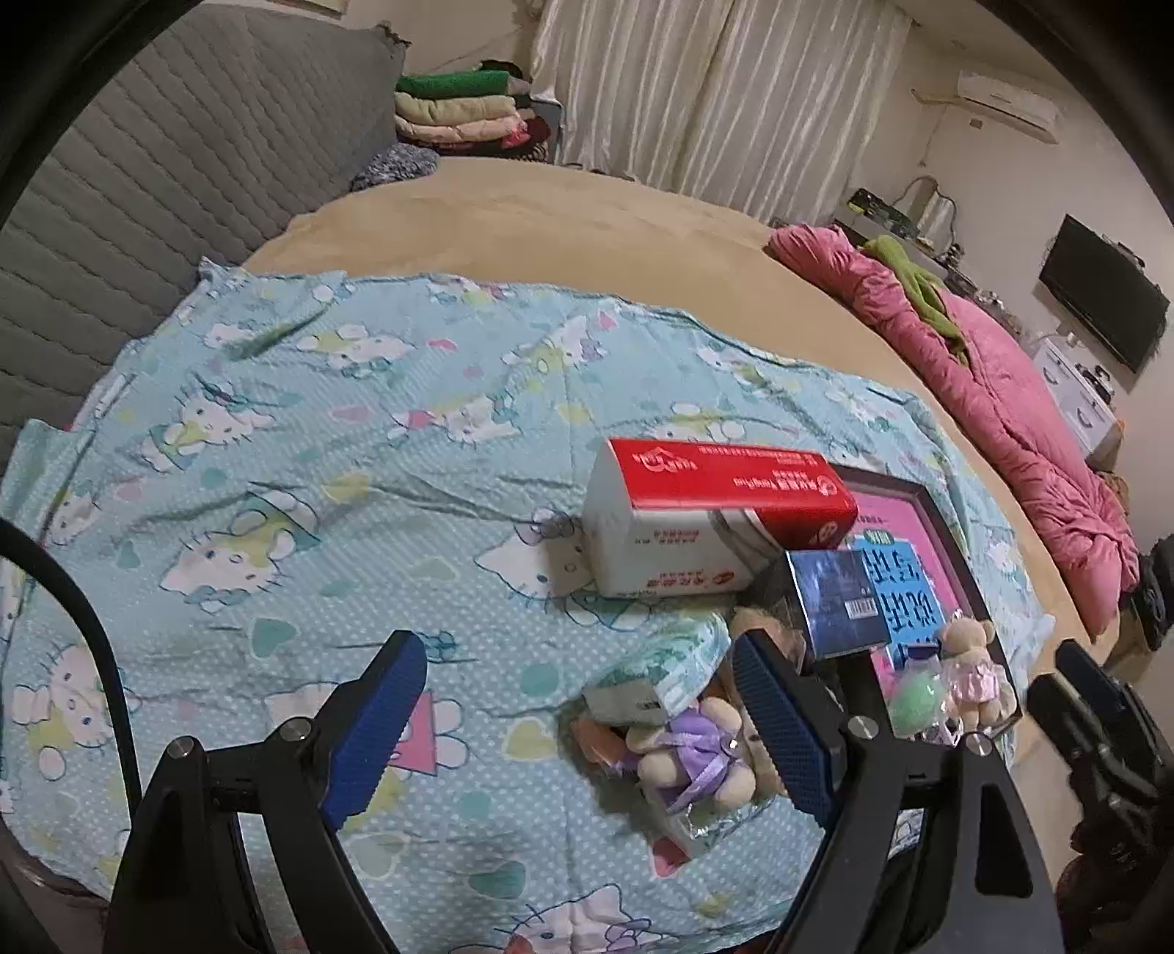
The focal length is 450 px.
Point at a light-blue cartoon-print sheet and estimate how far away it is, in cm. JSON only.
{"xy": [315, 465], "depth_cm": 28.9}
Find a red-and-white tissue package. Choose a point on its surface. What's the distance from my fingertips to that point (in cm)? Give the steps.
Where the fingertips would meet: pixel (581, 630), depth: about 13.1 cm
Red-and-white tissue package: pixel (679, 518), depth: about 24.5 cm
Ahead = object depth - fingertip depth = 24.5 - 13.1 = 11.4 cm
Right of the fingertips: about 5.3 cm
Down from the fingertips: about -3.2 cm
Straight-line distance = sqrt(ahead^2 + right^2 + down^2) = sqrt(11.4^2 + 5.3^2 + (-3.2)^2) = 13.0 cm
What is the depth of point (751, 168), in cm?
211.1
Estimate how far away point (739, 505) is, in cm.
25.6
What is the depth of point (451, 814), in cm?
18.1
